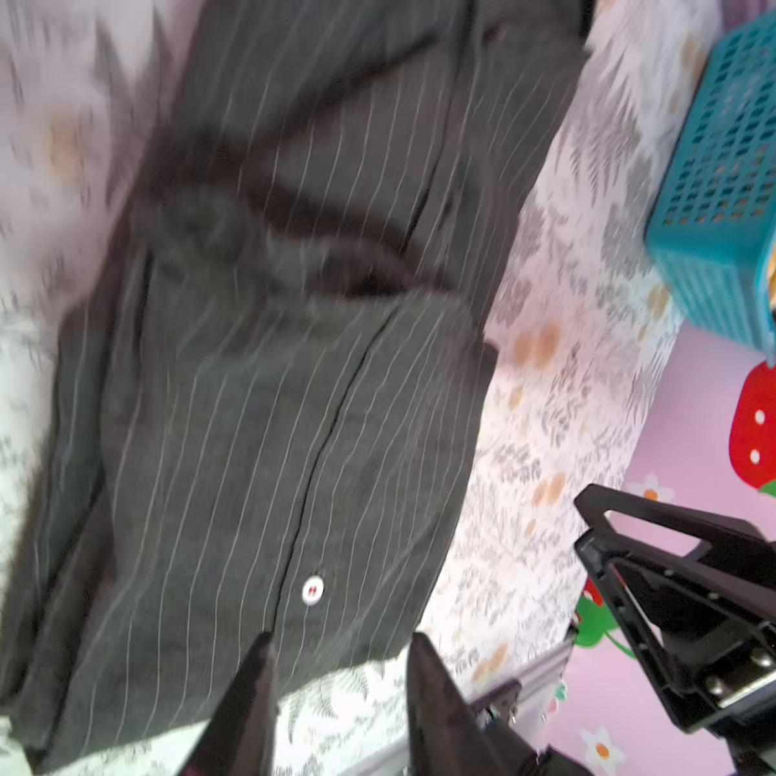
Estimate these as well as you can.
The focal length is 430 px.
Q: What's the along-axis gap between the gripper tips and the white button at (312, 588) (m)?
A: 0.092 meters
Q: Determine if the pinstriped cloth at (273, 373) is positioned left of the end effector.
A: yes
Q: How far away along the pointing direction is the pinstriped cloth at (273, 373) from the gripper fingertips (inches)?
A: 3.5 inches
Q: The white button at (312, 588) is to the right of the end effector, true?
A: no
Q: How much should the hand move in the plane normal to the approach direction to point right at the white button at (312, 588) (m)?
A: 0.014 meters left, 0.082 meters down
